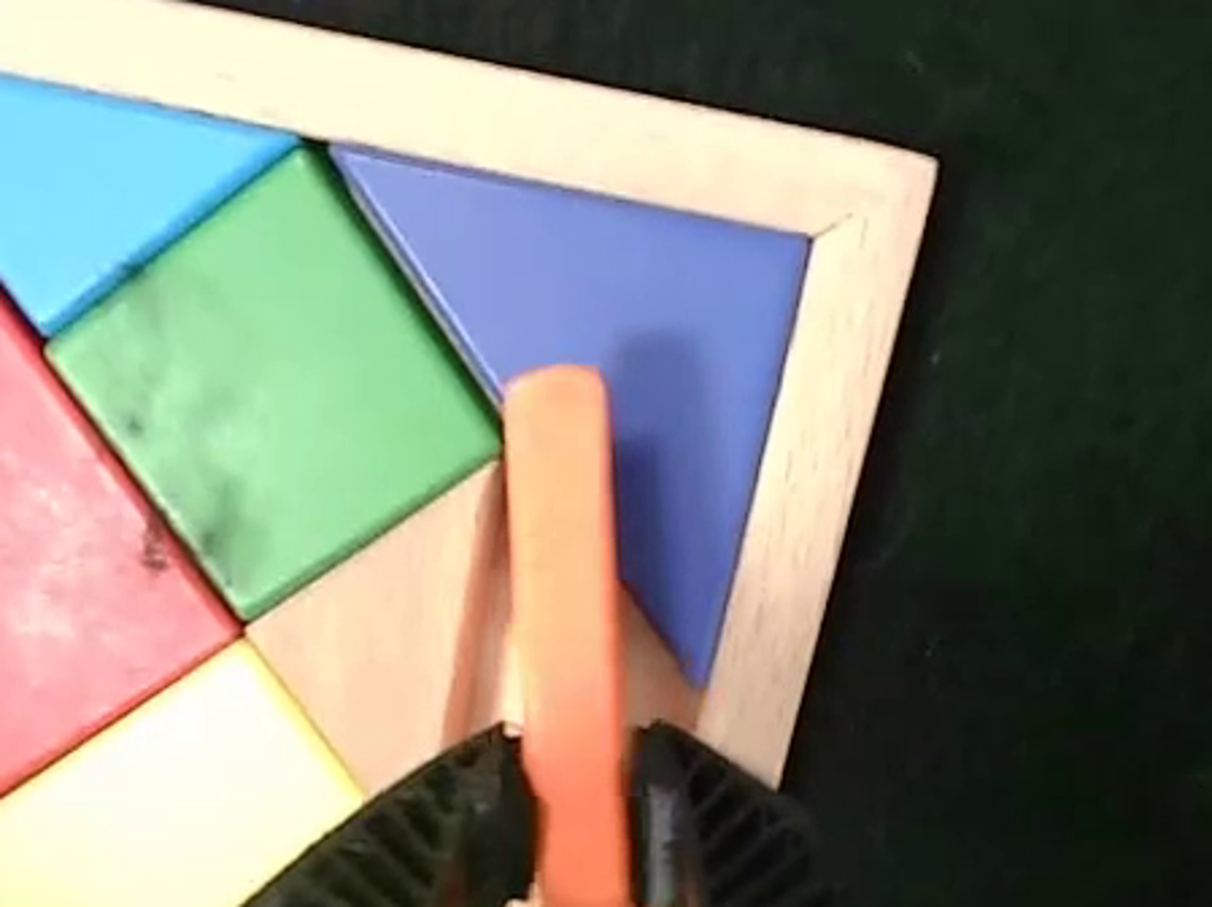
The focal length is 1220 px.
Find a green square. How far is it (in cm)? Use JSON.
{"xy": [279, 408], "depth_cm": 13.3}
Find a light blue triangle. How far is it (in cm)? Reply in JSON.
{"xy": [52, 166], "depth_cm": 12.9}
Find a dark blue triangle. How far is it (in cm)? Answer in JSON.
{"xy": [614, 287], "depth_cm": 12.8}
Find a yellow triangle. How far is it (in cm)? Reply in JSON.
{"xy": [128, 827], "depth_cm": 14.9}
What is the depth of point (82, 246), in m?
0.13
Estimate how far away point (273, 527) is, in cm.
13.7
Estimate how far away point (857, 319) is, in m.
0.13
